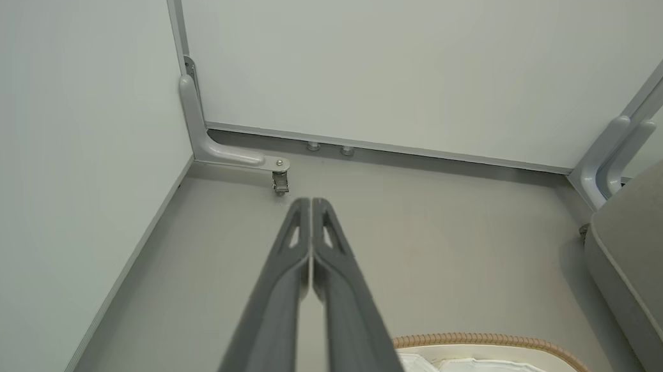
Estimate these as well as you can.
(1) Tell me the distance between pixel 401,34 and pixel 89,371.
(1) 30.4 inches
(2) 53.4 inches
(3) 93.9 inches
Solution: (1)
(2) Pixel 67,309 and pixel 89,371: which of them is farther from the lens?
(1) pixel 67,309
(2) pixel 89,371
Solution: (2)
(3) Would pixel 580,286 be more than 10 inches from the camera in this shot?
(1) No
(2) Yes
Solution: (2)
(4) Distance of pixel 9,87 from the lens?
(1) 18.4 inches
(2) 9.0 inches
(3) 2.1 inches
(4) 4.4 inches
Solution: (2)
(5) the depth at pixel 369,59?
(1) 16.3 inches
(2) 25.5 inches
(3) 10.5 inches
Solution: (2)
(6) Based on this photo, what's the distance between pixel 580,286 and pixel 9,87?
(1) 36.3 inches
(2) 70.9 inches
Solution: (1)
(7) Please compute the straight-line distance between pixel 369,59 and pixel 171,221.
(1) 6.8 inches
(2) 3.9 inches
(3) 20.7 inches
(4) 11.8 inches
Solution: (3)
